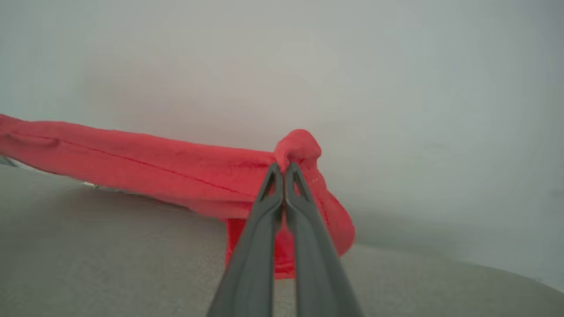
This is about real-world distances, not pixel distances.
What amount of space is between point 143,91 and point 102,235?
210 millimetres

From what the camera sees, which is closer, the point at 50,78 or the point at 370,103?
the point at 370,103

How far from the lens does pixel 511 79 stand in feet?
0.711

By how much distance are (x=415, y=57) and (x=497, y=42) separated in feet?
0.248

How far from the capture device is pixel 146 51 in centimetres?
28.5

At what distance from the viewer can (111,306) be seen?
0.643 ft

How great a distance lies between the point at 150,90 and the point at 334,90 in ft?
0.889

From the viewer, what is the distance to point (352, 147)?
31.5 centimetres

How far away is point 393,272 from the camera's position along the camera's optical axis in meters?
0.231

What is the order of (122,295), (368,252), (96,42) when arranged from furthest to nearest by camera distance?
(96,42), (368,252), (122,295)

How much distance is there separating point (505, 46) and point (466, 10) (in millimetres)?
57

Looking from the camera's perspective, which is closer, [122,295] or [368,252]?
[122,295]

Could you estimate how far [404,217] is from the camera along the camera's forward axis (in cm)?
38.6

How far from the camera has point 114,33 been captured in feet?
0.909

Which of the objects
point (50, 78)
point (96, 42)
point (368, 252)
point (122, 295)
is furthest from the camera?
point (50, 78)

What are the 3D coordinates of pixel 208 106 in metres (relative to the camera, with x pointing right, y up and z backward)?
(-0.107, 0.075, -0.320)

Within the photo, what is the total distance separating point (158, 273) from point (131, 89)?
0.273 metres

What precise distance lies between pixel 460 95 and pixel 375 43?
0.117 metres

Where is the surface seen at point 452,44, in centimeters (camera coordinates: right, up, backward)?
(17.4, 11.4, -21.1)

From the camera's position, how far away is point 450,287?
0.218 metres

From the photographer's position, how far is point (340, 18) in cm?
21.8

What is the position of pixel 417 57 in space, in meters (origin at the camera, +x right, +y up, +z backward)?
(0.146, 0.106, -0.225)

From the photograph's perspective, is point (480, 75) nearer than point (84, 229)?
Yes
